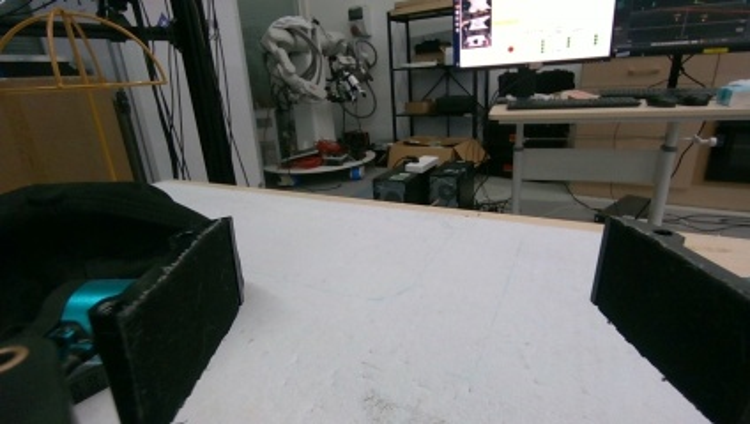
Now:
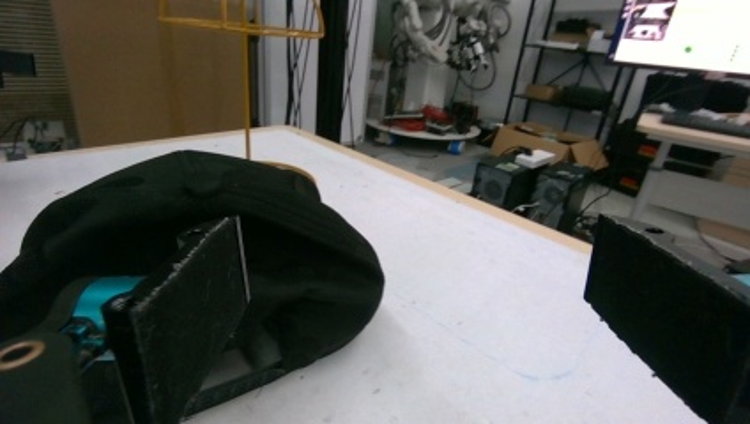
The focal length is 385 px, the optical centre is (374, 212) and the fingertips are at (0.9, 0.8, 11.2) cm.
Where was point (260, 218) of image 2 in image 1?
[108, 213]
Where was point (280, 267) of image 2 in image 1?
[136, 252]
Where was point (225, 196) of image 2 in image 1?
[69, 201]
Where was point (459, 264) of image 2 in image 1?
[326, 243]
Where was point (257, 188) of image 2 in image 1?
[100, 191]
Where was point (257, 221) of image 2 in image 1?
[105, 217]
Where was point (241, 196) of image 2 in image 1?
[85, 199]
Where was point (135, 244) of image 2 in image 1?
out of view
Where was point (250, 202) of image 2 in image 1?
[94, 202]
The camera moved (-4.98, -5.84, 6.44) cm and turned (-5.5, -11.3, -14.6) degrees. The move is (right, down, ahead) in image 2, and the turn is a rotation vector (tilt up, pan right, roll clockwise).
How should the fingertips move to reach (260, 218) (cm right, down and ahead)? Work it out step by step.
In image 1: (108, 213)
Lens distortion: small
Corrected for the turn = (108, 213) rotated by (5.5, 11.3, 14.6) degrees = (217, 126)
Parallax in y = 126 - 218 = -92 px
Pixels from centre = 126 - 212 = -86 px
Depth = (focal length * move down - pixels from centre * move ahead) / parallax = (385 * (-5.84) - (-86) * 6.44) / (-92) = (-2248.4 - (-553.84)) / (-92) = -1694.56 / (-92) = 18.4 cm
Right of the camera = (x - centre x) * depth / focal length = (260 - 374) * 18.4 / 385 = -5.4 cm
Down from the camera = (y - centre y) * depth / focal length = (218 - 212) * 18.4 / 385 = 0.3 cm
From the fingertips = (right, down, depth) - fingertips = (-5.4, 0.3, 18.4) - (0.9, 0.8, 11.2) = (-6.3, -0.5, 7.2) cm
Between the fingers? no
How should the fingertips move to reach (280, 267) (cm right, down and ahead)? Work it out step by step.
In image 1: (136, 252)
Lens distortion: small
Corrected for the turn = (136, 252) rotated by (5.5, 11.3, 14.6) degrees = (232, 167)
Parallax in y = 167 - 267 = -100 px
Pixels from centre = 167 - 212 = -45 px
Depth = (focal length * move down - pixels from centre * move ahead) / parallax = (385 * (-5.84) - (-45) * 6.44) / (-100) = (-2248.4 - (-289.8)) / (-100) = -1958.6 / (-100) = 19.6 cm
Right of the camera = (x - centre x) * depth / focal length = (280 - 374) * 19.6 / 385 = -4.8 cm
Down from the camera = (y - centre y) * depth / focal length = (267 - 212) * 19.6 / 385 = 2.8 cm
From the fingertips = (right, down, depth) - fingertips = (-4.8, 2.8, 19.6) - (0.9, 0.8, 11.2) = (-5.7, 2.0, 8.4) cm
Between the fingers? no
